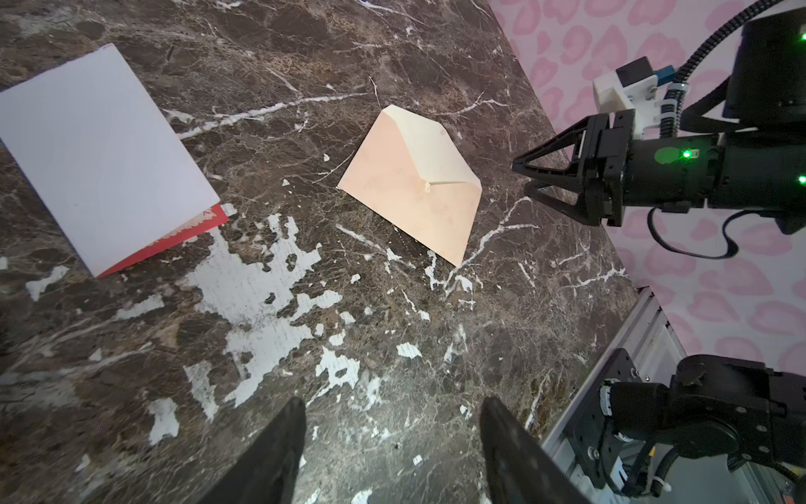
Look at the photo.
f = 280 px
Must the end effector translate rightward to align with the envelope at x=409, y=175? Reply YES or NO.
YES
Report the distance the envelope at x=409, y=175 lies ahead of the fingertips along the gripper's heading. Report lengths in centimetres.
26
